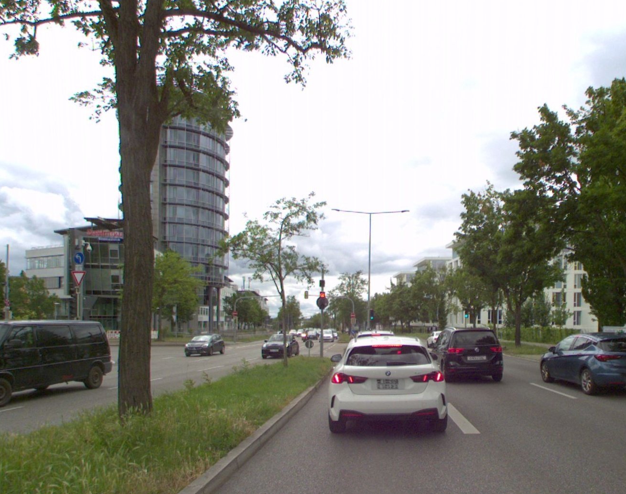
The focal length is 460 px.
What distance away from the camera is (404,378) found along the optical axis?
6.35 metres

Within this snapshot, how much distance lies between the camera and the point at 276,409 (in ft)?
26.3

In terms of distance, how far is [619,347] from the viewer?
9010mm

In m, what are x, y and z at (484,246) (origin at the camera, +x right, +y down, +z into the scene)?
(11.19, -0.09, 29.39)

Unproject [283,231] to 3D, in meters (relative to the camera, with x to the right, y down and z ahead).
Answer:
(-0.93, -0.45, 16.92)

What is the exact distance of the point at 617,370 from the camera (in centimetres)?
875

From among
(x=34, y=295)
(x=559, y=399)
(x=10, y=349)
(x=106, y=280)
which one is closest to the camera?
(x=559, y=399)

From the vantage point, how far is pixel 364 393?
20.7ft

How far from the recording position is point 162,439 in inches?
214

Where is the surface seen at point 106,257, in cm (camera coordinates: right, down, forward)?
(-3060, 208, 7586)

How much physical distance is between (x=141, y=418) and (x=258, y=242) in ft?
31.2

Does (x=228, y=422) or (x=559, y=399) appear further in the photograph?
(x=559, y=399)

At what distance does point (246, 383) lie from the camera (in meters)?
11.2

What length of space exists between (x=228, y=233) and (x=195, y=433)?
462 inches

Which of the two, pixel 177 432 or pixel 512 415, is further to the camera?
pixel 512 415

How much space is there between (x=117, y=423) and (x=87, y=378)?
8512 mm

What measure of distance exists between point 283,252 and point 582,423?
11211 mm

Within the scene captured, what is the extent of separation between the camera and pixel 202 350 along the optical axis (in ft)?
105

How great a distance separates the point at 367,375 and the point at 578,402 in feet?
17.5

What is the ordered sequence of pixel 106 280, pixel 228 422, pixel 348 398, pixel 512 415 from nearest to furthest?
pixel 228 422
pixel 348 398
pixel 512 415
pixel 106 280

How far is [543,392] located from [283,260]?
892cm

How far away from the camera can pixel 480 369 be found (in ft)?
39.0

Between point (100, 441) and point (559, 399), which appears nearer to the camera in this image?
point (100, 441)
